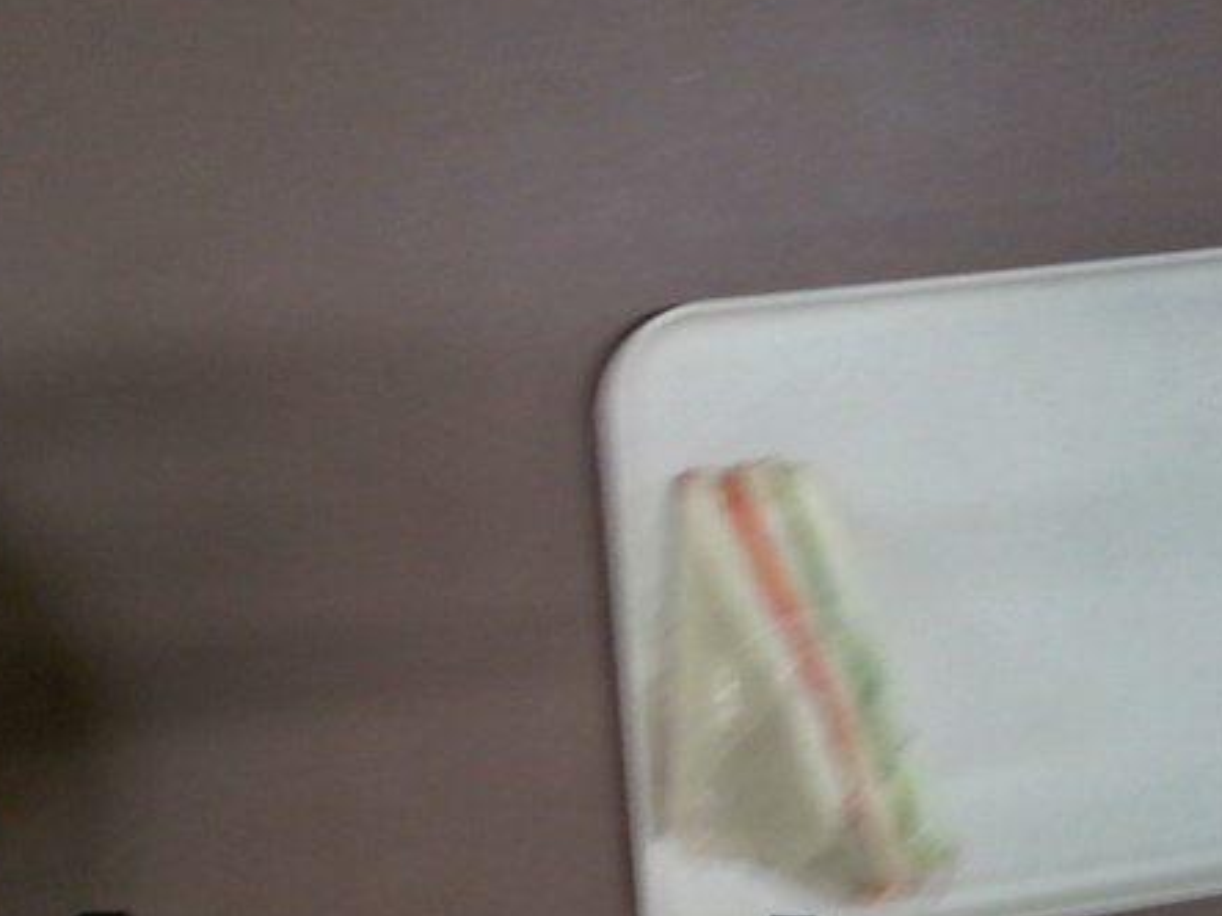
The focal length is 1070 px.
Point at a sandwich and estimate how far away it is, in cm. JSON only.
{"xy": [793, 688], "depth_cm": 39.4}
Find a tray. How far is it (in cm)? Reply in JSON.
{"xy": [1140, 464], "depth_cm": 39.8}
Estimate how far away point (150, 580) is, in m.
0.369
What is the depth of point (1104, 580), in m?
0.411
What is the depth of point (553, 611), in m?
0.390
